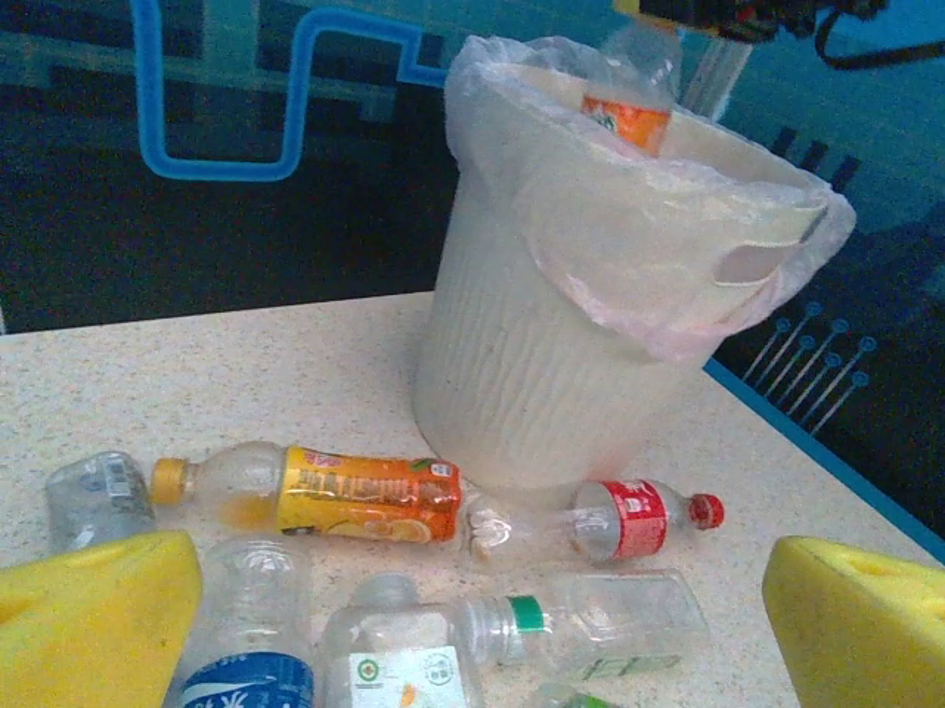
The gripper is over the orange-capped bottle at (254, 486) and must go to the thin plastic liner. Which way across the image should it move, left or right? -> Right
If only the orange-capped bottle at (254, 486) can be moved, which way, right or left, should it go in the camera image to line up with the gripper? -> Right
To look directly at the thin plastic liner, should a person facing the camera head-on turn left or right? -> Left
